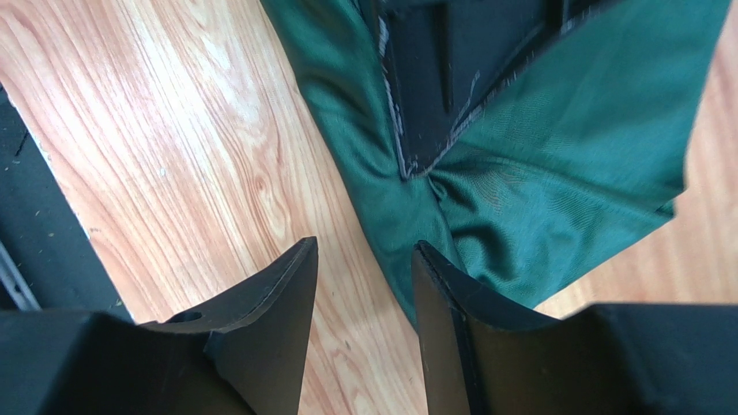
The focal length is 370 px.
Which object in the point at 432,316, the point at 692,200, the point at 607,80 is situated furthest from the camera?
the point at 692,200

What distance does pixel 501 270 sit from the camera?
0.664 feet

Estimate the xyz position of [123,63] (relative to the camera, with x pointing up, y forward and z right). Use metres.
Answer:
(0.060, 0.154, -0.101)

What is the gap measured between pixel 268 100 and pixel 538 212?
15.4cm

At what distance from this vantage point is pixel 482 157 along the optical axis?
19.7cm

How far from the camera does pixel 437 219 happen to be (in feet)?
0.62

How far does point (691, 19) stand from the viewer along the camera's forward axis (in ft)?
0.72

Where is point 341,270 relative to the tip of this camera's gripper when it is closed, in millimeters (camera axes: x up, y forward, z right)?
(-15, 35, -11)

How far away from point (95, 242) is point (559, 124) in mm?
237

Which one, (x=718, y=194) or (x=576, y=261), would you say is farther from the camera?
(x=718, y=194)

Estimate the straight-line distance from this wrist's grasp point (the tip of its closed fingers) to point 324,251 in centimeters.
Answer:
3.8

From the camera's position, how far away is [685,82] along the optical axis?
8.79 inches

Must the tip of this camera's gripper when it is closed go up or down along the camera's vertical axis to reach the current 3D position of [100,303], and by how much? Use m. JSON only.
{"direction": "down", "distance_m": 0.028}

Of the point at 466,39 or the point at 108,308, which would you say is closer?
the point at 466,39

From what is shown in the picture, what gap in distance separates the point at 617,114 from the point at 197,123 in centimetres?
22.7

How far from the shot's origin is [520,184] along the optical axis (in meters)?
0.20

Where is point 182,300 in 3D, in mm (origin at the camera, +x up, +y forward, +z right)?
(-43, 167, -82)

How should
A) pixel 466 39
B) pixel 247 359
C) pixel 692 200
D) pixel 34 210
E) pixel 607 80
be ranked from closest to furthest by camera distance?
pixel 247 359
pixel 466 39
pixel 34 210
pixel 607 80
pixel 692 200

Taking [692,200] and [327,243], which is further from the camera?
[692,200]

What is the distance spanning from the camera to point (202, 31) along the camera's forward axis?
16.1 cm

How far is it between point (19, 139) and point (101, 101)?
4.3cm

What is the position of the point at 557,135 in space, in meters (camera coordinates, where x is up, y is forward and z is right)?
(0.039, 0.207, 0.108)

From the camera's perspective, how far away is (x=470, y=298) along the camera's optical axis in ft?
0.28

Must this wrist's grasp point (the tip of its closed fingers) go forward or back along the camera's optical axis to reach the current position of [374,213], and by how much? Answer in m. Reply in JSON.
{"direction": "forward", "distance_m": 0.032}

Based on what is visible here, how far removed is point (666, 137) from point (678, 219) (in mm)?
56

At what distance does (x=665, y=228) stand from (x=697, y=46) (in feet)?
0.37

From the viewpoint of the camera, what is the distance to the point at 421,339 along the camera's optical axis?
0.409 feet
